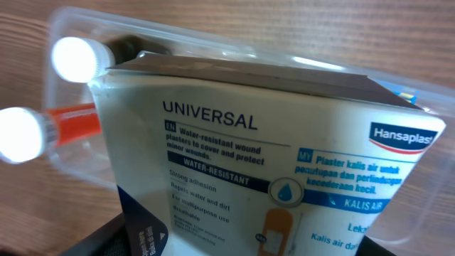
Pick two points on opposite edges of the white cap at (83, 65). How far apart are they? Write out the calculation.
True span ≈ 2.9 cm
Edges: (83, 38), (83, 82)
Span in pixels = 82 - 38 = 44 px
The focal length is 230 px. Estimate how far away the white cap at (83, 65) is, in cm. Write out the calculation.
Depth = focal length · true span / span in pixels = 230 · 2.9 / 44 = 15.2 cm
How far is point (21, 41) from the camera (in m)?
0.284
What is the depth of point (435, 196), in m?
0.239
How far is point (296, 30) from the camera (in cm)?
22.9
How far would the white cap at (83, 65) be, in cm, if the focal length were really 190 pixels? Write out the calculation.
Depth = focal length · true span / span in pixels = 190 · 2.9 / 44 = 12.5 cm
